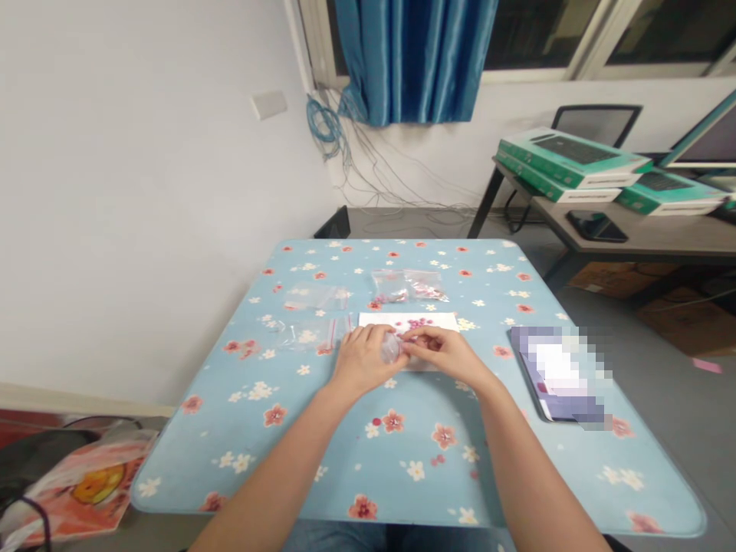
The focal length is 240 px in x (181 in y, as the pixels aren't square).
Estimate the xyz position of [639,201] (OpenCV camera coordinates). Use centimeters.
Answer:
(65.7, -23.9, 57.4)

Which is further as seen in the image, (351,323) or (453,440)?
(351,323)

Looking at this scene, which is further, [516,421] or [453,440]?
[453,440]

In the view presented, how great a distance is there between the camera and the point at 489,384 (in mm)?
273

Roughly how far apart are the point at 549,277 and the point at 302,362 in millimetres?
614

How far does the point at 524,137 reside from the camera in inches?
34.26

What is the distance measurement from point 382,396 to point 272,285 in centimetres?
34.6

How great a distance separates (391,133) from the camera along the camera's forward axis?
1653 mm

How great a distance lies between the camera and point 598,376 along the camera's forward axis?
32.4cm

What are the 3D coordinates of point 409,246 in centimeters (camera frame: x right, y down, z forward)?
(10.1, -9.6, 60.3)

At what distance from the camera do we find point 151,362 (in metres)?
0.557

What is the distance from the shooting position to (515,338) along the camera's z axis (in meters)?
0.395

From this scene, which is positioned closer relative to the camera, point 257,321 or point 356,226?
point 257,321

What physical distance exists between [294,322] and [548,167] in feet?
2.872

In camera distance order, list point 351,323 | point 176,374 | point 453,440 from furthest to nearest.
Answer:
point 176,374 > point 351,323 > point 453,440

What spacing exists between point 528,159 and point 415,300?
0.768 metres

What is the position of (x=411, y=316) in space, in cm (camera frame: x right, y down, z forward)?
(7.7, 9.6, 43.5)

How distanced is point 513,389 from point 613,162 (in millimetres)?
758

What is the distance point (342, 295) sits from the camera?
1.580 feet

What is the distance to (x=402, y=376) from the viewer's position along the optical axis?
1.160 ft

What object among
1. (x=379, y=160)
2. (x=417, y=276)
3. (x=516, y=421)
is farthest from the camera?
(x=379, y=160)

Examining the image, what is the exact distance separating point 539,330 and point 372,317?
28.0 cm

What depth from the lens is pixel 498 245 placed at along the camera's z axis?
0.589 m
